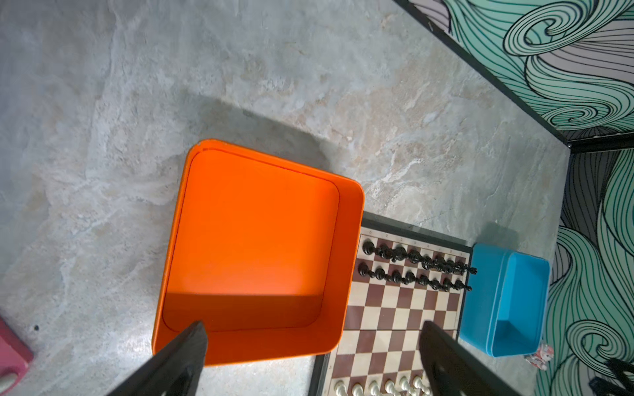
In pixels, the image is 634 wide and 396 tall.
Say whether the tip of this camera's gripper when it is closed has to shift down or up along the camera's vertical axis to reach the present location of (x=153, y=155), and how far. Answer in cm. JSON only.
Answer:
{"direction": "up", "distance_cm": 9.5}

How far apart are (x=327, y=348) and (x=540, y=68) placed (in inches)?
25.15

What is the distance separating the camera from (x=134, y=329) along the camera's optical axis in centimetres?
21.8

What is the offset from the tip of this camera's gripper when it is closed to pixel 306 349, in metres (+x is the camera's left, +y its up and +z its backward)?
(0.006, -0.096, -0.147)

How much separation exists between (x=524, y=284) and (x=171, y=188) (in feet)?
2.295

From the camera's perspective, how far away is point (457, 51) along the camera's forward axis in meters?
0.407

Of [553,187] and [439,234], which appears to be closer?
[439,234]

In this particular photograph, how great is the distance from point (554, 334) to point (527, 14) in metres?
0.774

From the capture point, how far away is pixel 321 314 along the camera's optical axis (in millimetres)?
298

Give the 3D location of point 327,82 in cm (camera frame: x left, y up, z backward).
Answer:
(-1.9, 15.0, -29.6)

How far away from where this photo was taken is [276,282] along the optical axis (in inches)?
10.77

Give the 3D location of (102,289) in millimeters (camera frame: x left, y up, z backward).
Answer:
(195, -74, -206)

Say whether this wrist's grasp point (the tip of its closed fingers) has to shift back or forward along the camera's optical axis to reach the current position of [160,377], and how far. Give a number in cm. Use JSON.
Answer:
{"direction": "back", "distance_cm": 2.8}

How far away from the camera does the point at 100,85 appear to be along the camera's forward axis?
0.199m

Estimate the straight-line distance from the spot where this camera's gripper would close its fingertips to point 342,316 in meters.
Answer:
0.177

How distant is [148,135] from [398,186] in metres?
0.331

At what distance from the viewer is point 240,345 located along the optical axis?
0.230 meters

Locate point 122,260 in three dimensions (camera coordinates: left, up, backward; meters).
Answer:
(0.181, -0.050, -0.211)

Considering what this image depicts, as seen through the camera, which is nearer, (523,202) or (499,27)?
(499,27)

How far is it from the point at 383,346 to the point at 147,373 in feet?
1.146

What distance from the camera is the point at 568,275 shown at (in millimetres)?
643

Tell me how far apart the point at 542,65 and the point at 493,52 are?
0.103m

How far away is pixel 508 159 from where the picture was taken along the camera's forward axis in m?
0.493

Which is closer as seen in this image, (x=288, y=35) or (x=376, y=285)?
(x=288, y=35)

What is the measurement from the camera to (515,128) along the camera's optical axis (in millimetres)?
499

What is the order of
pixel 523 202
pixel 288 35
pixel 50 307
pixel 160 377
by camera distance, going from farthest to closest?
pixel 523 202, pixel 288 35, pixel 50 307, pixel 160 377

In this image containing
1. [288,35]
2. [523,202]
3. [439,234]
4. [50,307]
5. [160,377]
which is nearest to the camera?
[160,377]
